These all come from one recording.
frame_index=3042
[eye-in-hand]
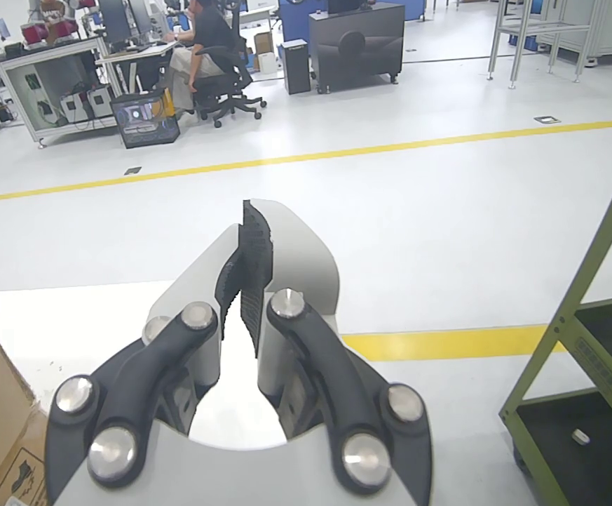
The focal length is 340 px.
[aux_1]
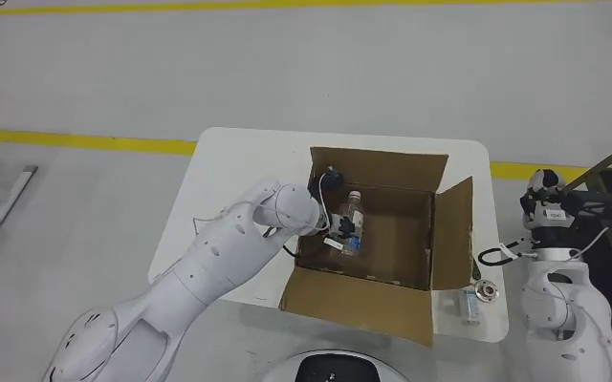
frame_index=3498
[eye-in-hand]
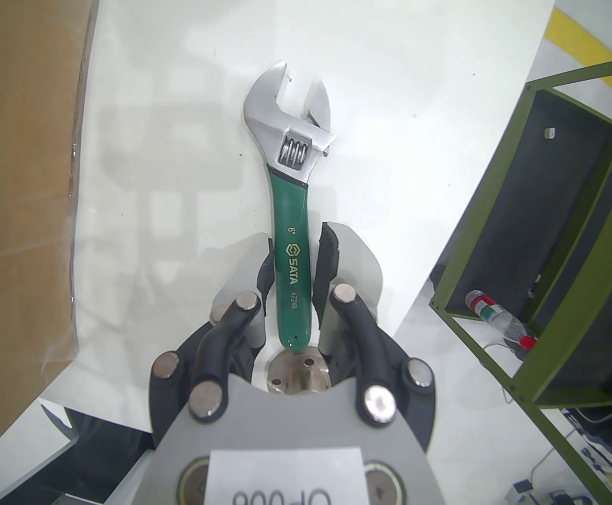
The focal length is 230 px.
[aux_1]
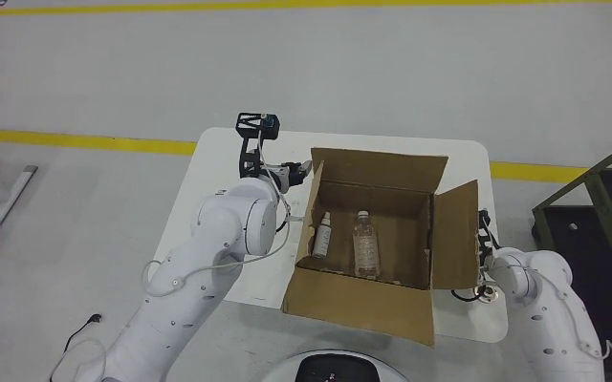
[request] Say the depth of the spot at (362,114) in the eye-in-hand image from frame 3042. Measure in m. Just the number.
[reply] 2.8
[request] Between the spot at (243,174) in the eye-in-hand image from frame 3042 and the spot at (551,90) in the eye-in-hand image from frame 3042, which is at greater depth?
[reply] spot at (551,90) in the eye-in-hand image from frame 3042
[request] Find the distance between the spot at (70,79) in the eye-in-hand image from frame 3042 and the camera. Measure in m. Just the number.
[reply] 2.9
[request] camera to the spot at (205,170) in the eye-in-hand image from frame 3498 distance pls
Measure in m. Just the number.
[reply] 0.1
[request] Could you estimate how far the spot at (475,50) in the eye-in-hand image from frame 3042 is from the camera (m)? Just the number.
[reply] 3.8
